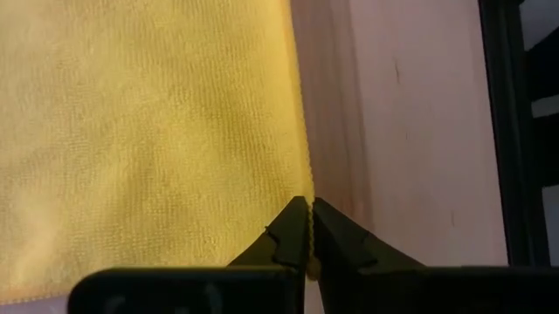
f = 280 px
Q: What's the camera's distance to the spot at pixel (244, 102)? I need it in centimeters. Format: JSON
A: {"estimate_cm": 12}
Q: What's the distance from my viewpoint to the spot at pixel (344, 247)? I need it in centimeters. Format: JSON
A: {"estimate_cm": 7}
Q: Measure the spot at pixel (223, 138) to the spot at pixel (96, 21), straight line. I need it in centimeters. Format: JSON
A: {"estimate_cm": 7}
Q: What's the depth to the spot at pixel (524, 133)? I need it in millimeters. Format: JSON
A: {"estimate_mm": 134}
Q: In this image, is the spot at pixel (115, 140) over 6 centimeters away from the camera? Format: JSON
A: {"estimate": true}
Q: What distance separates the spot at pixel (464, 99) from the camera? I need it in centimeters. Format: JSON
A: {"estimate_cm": 13}
